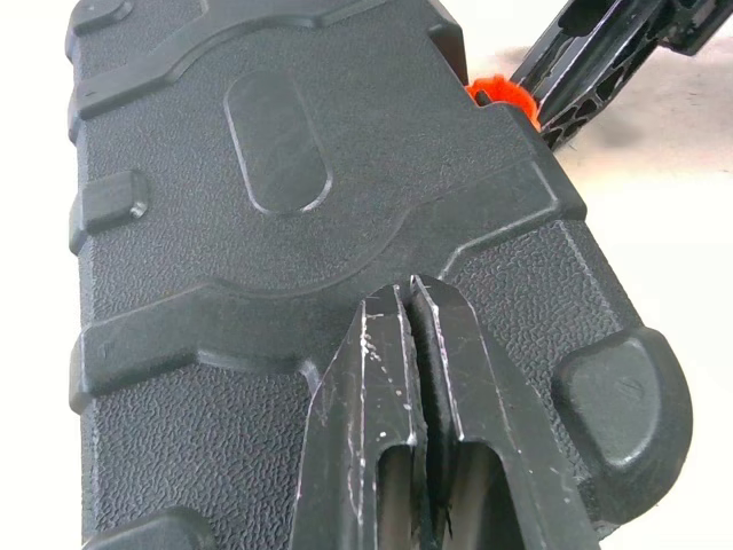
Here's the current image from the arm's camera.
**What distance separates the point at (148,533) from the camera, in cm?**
8.7 centimeters

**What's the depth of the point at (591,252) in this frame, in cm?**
11.2 centimeters

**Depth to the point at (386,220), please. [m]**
0.121 meters

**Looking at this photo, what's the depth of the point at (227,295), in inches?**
4.5 inches

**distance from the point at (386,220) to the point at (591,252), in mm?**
52 millimeters

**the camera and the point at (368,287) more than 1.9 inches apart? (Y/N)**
Y

